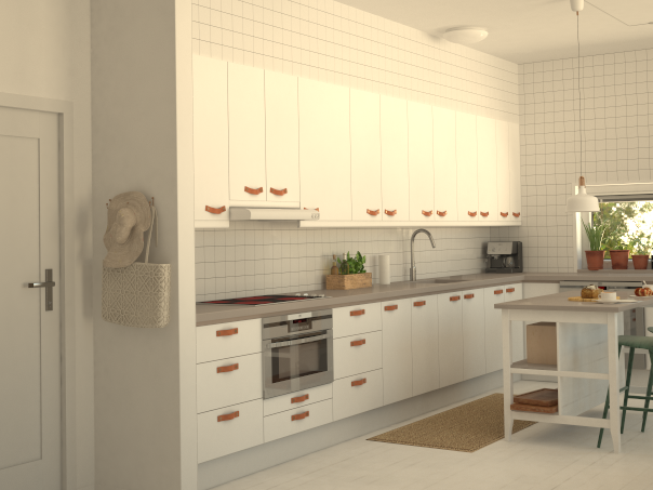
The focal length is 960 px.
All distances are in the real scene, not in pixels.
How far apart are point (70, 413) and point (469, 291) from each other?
358 centimetres

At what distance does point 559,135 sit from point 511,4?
243 cm

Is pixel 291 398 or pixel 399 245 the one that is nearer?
pixel 291 398

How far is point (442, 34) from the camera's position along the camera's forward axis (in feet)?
24.8

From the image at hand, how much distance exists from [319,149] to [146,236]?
1.72 m

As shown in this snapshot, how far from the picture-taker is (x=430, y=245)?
8.19 meters

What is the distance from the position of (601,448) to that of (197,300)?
2.60 metres

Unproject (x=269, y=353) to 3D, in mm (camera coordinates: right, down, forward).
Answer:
(-317, 604, 5414)

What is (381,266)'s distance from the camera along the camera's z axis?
24.1 feet

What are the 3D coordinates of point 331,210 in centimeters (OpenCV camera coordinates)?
(3, -23, 635)

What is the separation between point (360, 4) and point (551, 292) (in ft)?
10.5

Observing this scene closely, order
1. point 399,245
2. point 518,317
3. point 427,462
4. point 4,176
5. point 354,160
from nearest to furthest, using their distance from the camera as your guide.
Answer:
point 4,176, point 427,462, point 518,317, point 354,160, point 399,245

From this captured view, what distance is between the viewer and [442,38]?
25.3 ft

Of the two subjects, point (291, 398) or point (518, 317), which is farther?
point (518, 317)

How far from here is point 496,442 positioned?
603cm

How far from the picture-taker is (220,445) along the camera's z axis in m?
5.08

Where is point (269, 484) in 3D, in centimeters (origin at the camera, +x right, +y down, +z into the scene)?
(-30, 127, 518)

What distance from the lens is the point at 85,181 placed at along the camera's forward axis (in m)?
5.06

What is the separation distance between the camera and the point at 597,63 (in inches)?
337

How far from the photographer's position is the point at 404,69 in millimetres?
7203

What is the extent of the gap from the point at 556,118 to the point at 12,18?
5496 millimetres

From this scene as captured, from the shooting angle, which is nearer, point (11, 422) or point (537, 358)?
point (11, 422)

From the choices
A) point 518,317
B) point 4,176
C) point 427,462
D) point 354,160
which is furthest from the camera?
point 354,160
